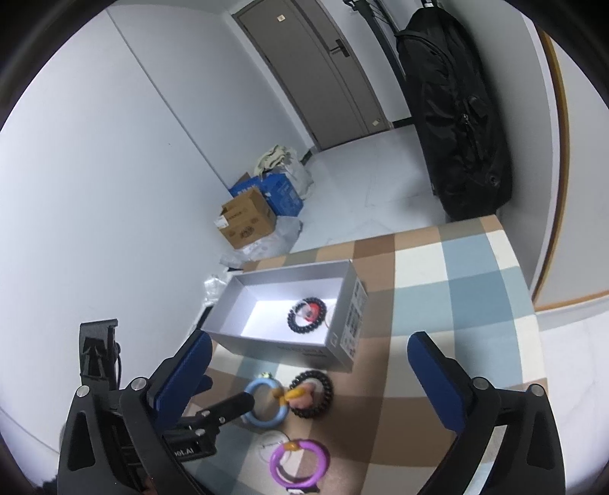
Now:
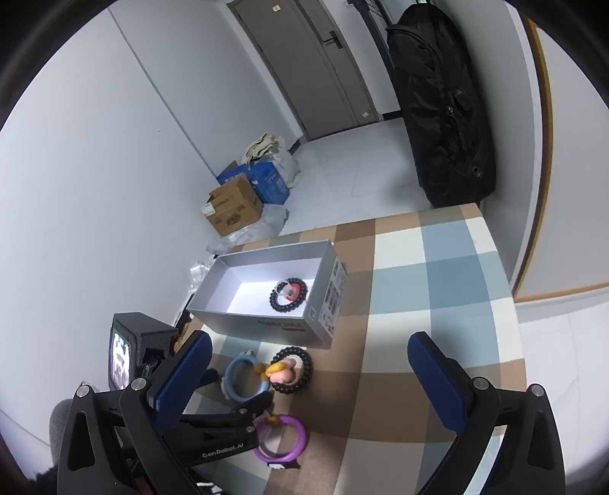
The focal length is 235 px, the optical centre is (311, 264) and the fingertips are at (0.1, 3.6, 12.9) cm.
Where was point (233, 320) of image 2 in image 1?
[250, 343]
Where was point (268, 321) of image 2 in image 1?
[288, 347]
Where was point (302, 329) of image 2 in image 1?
[323, 355]
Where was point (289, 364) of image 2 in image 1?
[309, 389]
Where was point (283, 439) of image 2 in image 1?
[302, 464]
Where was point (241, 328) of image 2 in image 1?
[259, 349]
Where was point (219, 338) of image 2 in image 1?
[235, 358]
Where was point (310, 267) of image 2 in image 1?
[330, 287]
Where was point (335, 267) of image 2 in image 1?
[356, 287]
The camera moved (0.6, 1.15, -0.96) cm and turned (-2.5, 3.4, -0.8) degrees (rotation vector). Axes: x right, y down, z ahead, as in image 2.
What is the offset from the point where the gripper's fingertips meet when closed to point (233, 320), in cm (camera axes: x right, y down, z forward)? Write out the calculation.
Same point in image 1: (250, 343)
Lens distortion: too large to triangulate
Depth by eye ≈ 23.8 cm
Right of the camera ≈ -8.4 cm
Down from the camera ≈ 6.0 cm
From the fingertips = (right, down, depth) - fingertips = (-8.4, 6.0, 23.8) - (0.1, 3.6, 12.9) = (-8.5, 2.4, 10.9) cm
If I closed now, would that point be between the fingertips? no
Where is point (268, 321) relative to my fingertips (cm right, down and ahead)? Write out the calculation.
Same point in image 1: (288, 347)
Lens distortion: too large to triangulate
Depth by eye ≈ 20.8 cm
Right of the camera ≈ -3.9 cm
Down from the camera ≈ 5.2 cm
From the fingertips = (right, down, depth) - fingertips = (-3.9, 5.2, 20.8) - (0.1, 3.6, 12.9) = (-4.0, 1.6, 7.9) cm
If I closed now, would that point be between the fingertips? no
